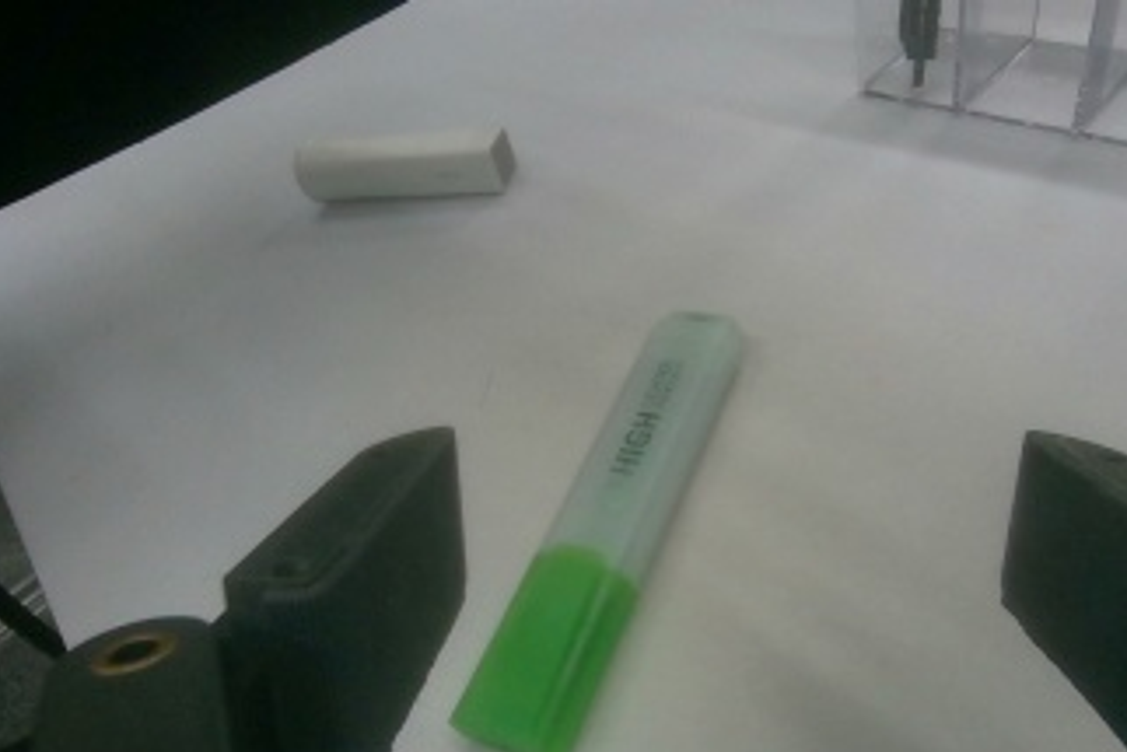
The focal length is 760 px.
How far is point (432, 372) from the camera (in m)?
0.237
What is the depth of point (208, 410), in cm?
24.8
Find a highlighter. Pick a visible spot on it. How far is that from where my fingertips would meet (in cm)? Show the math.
Where the fingertips would meet: at (724, 464), depth: about 11.2 cm
Highlighter: at (624, 540), depth: about 16.6 cm
Ahead = object depth - fingertip depth = 16.6 - 11.2 = 5.4 cm
Right of the fingertips: about -1.7 cm
Down from the fingertips: about 2.0 cm
Total distance = sqrt(ahead^2 + right^2 + down^2) = sqrt(5.4^2 + (-1.7)^2 + 2.0^2) = 6.0 cm
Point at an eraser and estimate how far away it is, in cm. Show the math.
Pixel: (400, 166)
Opposite edges: (402, 133), (405, 196)
Span in the image = sqrt((405 - 402)^2 + (196 - 133)^2) = 63 px
Actual span: about 2.4 cm
Depth = focal length * actual span / span in the image = 760 * 2.4 / 63 = 29.0 cm
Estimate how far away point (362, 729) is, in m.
0.071
